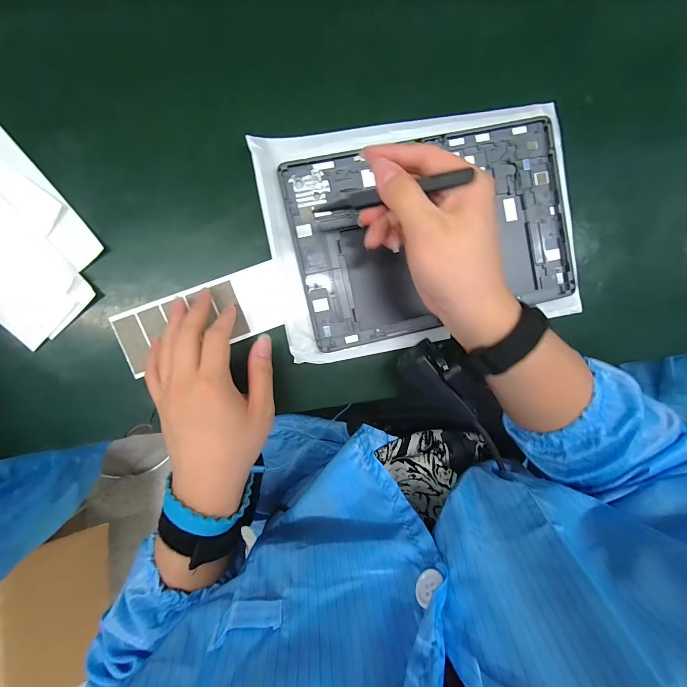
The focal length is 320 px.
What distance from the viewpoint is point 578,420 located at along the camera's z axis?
0.23 meters

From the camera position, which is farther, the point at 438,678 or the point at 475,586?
the point at 475,586

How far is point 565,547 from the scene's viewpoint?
18.5cm

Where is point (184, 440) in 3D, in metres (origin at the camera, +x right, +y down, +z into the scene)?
(-0.114, 0.070, 0.225)

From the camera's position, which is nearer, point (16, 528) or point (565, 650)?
point (565, 650)

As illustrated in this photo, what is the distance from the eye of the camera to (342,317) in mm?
288

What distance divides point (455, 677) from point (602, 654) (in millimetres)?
66

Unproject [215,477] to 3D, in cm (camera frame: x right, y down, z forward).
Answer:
(-9.4, 9.8, 23.1)

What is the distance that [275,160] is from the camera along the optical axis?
0.27 meters

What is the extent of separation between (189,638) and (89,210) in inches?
12.65

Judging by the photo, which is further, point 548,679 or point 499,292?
point 499,292

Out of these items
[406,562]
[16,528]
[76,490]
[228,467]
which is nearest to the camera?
[406,562]

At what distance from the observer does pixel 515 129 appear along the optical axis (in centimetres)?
29.4

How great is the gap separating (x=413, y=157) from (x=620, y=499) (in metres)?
0.28

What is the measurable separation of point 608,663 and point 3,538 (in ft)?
1.93

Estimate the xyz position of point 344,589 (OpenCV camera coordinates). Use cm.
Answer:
(0.0, 15.0, 19.2)

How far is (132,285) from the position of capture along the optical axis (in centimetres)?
27.7

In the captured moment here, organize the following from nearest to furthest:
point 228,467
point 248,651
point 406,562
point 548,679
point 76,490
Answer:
point 548,679, point 248,651, point 406,562, point 228,467, point 76,490

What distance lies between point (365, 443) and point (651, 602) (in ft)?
0.65

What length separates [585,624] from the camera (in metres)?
0.15

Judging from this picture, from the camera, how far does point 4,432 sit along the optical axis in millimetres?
285

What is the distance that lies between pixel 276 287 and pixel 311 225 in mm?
63

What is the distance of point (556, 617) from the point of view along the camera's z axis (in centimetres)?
16.0
